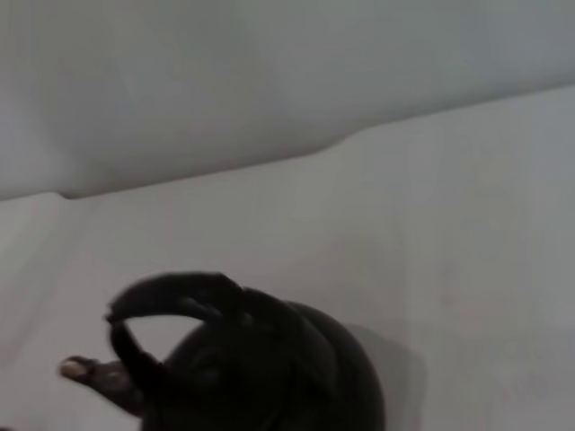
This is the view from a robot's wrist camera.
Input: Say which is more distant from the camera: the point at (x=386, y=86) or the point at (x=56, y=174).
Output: The point at (x=56, y=174).
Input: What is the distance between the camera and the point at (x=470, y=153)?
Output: 44.0 centimeters.
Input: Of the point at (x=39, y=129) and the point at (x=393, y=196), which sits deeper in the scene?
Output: The point at (x=39, y=129).
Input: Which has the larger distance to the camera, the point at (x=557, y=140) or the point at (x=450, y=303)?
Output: The point at (x=557, y=140).
